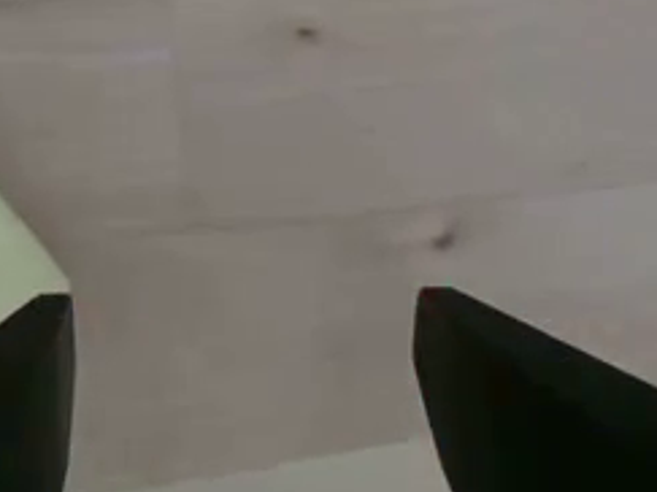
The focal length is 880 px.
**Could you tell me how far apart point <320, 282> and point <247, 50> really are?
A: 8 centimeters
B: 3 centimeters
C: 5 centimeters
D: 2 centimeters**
C

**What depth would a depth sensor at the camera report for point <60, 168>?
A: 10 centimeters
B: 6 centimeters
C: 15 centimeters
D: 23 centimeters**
C

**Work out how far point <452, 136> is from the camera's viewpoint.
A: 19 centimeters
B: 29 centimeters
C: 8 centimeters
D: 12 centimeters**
A

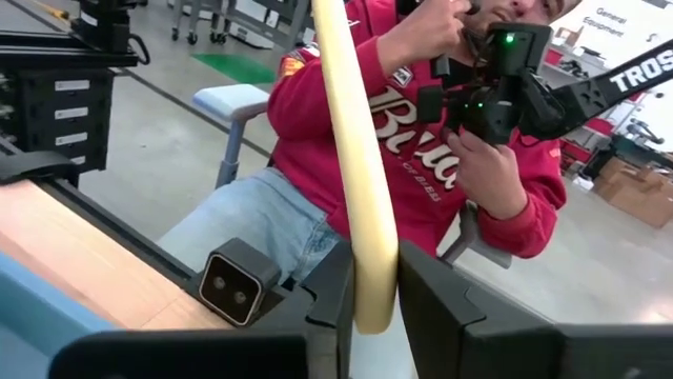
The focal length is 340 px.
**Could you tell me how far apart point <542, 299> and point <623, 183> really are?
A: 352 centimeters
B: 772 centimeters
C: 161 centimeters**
A

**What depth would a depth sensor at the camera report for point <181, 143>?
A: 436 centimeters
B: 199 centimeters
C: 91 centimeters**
B

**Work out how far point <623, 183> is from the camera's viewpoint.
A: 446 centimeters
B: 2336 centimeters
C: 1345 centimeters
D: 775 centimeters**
A

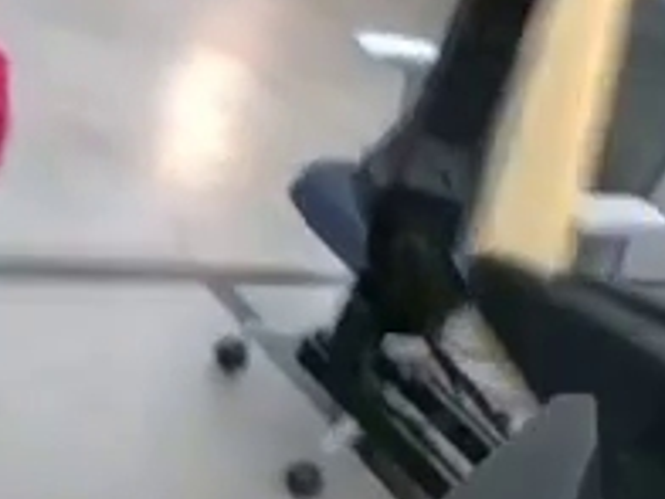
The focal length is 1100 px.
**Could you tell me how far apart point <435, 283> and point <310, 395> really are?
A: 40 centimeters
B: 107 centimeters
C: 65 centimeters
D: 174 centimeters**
D

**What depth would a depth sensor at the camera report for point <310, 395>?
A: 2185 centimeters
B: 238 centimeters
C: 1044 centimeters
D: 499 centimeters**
B

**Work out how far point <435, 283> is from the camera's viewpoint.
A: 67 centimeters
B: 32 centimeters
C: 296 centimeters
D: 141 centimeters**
A

